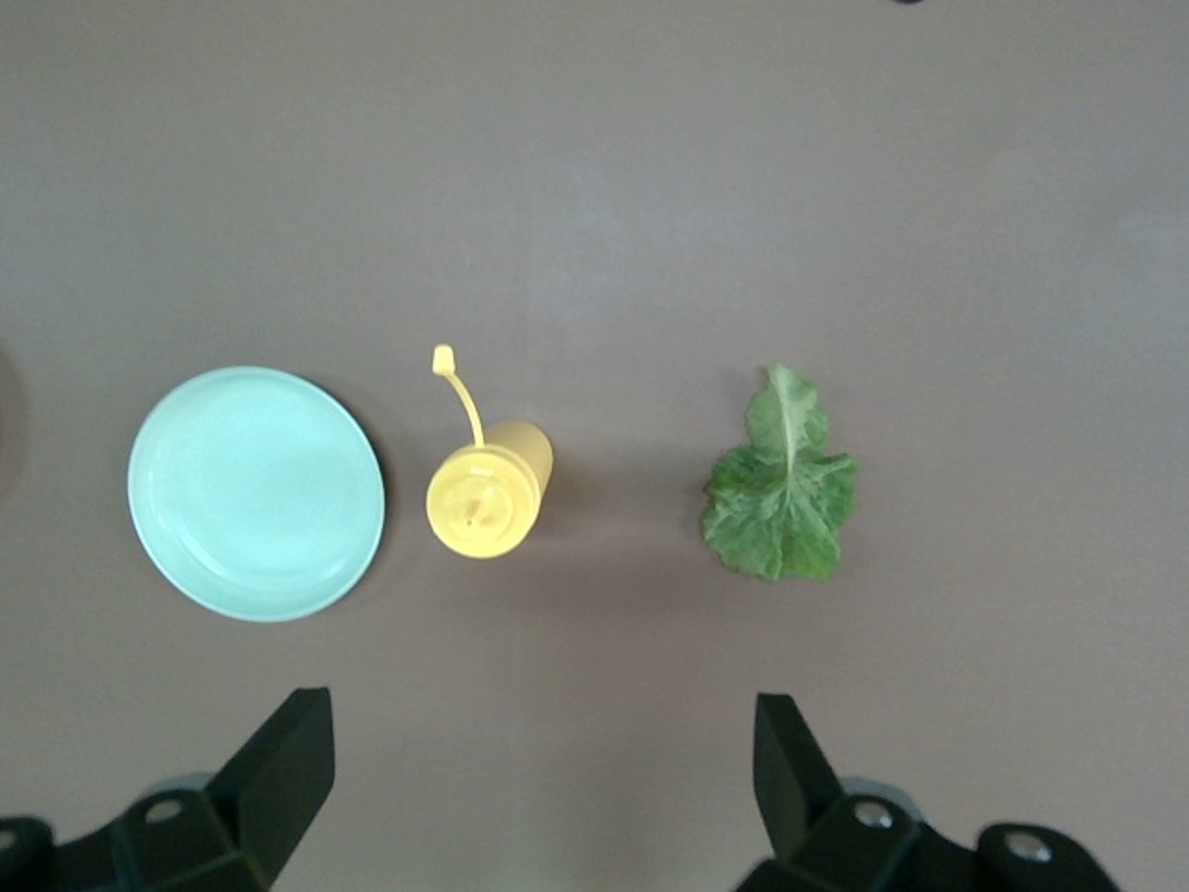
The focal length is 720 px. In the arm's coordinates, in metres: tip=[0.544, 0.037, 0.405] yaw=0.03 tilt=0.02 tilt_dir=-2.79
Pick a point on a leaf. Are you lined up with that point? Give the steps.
Leaf: at (781, 493)
Spot straight below the gripper: (589, 462)
Gap right in the picture: about 0.148 m
Gap up in the picture: about -0.023 m
Picture right, in the arm's axes = (cos(yaw), sin(yaw)) = (cos(0.03), sin(0.03)) = (1.000, 0.030)
Picture up, in the arm's axes = (-sin(yaw), cos(yaw)) = (-0.030, 1.000)
Move = gap right * picture right + gap up * picture up = 0.148 * (1.000, 0.030) + (-0.023) * (-0.030, 1.000) = (0.149, -0.019) m
Target = tip + move = (0.544, 0.037) + (0.149, -0.019) = (0.693, 0.018) m
Length of the move = sqrt(0.149^2 + (-0.019)^2) = 0.150 m
Lined up (within 0.02 m)? 0.150 >= 0.02, so no
